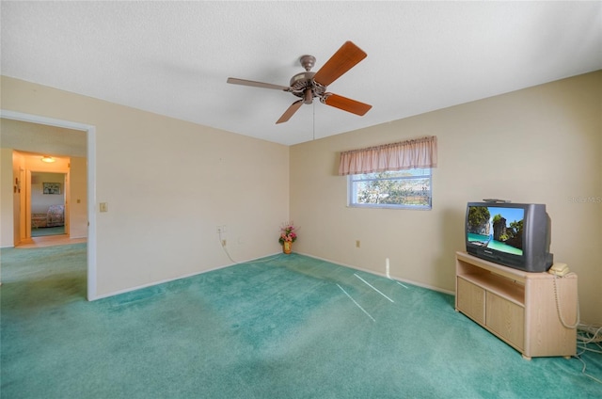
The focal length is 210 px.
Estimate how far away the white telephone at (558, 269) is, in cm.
168.7
